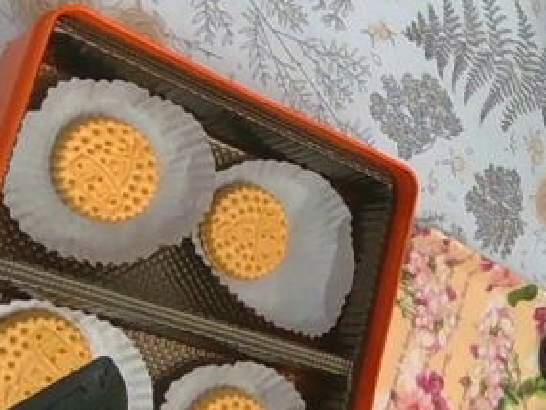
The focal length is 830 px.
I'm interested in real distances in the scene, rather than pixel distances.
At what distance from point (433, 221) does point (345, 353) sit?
0.13 m

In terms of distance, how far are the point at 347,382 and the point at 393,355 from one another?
0.246ft

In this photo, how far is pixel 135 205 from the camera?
387mm

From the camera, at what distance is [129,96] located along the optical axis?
1.231 ft

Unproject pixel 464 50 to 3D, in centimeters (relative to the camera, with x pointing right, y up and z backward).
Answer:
(12.6, 10.1, -53.7)

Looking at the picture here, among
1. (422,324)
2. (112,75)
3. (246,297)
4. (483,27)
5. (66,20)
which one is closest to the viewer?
(66,20)

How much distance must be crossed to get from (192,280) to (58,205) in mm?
79

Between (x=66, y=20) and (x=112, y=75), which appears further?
(x=112, y=75)

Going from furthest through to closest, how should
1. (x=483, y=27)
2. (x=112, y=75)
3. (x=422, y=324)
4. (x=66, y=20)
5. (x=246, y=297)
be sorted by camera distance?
(x=483, y=27) → (x=422, y=324) → (x=246, y=297) → (x=112, y=75) → (x=66, y=20)

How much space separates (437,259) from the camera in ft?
1.66

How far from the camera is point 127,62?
0.36 m

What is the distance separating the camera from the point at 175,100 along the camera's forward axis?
384 mm

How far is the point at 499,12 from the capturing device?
55.8 cm

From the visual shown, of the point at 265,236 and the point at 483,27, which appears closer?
the point at 265,236

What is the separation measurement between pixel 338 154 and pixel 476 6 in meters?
0.19

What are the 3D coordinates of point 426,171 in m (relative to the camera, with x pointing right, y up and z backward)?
(0.097, 0.021, -0.511)

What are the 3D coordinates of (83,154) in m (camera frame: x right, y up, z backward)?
(-0.081, 0.021, -0.374)

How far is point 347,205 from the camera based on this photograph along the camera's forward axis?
455 millimetres

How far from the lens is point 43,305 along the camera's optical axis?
364mm

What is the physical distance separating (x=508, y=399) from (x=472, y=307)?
7.1 cm

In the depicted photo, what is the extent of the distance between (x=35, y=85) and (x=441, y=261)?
263 millimetres

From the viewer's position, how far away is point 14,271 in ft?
1.02

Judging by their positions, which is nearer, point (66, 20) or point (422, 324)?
point (66, 20)
